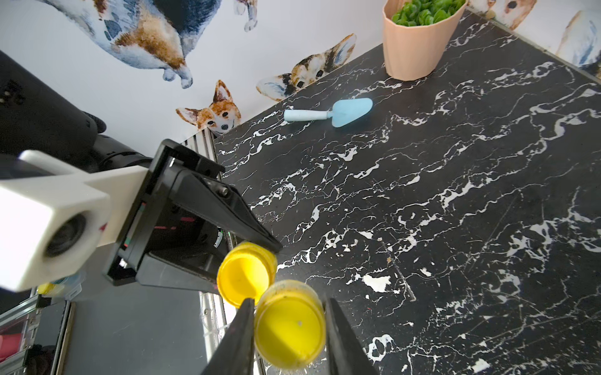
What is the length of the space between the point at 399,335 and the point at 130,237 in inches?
13.93

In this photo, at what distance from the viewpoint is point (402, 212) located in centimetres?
36.8

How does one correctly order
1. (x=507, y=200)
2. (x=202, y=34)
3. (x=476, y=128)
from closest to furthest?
(x=507, y=200)
(x=476, y=128)
(x=202, y=34)

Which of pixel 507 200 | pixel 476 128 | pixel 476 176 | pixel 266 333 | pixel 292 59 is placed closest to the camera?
pixel 266 333

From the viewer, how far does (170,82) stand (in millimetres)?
484

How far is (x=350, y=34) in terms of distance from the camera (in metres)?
0.54

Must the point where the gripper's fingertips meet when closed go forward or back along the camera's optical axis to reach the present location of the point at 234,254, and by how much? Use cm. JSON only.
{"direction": "forward", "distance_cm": 2.6}

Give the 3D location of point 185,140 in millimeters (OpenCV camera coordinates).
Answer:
(-313, -136, 621)

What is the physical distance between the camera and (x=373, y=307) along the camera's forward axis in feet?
1.08

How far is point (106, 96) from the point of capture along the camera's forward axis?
1.516 ft

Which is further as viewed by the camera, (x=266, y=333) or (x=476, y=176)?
(x=476, y=176)

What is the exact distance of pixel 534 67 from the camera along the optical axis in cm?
39.6

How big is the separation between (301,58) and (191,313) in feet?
1.98

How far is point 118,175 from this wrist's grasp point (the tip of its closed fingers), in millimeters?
118

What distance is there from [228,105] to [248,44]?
155 mm

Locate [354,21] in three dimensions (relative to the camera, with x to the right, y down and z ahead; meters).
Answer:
(0.155, -0.390, 0.521)

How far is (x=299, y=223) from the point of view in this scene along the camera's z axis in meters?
0.42

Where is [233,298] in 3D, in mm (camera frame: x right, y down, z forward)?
(-34, 59, 122)

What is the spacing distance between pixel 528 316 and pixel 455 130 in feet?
0.93

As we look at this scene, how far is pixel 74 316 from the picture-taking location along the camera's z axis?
488 millimetres

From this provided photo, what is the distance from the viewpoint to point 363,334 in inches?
12.54

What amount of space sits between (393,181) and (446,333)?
0.23 m

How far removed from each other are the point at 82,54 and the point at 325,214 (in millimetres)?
541

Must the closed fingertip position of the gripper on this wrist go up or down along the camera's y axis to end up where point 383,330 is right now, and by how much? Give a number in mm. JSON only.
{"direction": "down", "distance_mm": 145}

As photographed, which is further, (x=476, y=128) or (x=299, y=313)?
(x=476, y=128)

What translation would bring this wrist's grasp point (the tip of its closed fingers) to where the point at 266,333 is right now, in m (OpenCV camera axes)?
(-0.011, 0.003, -0.011)

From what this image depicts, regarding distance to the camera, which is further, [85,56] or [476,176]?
[85,56]
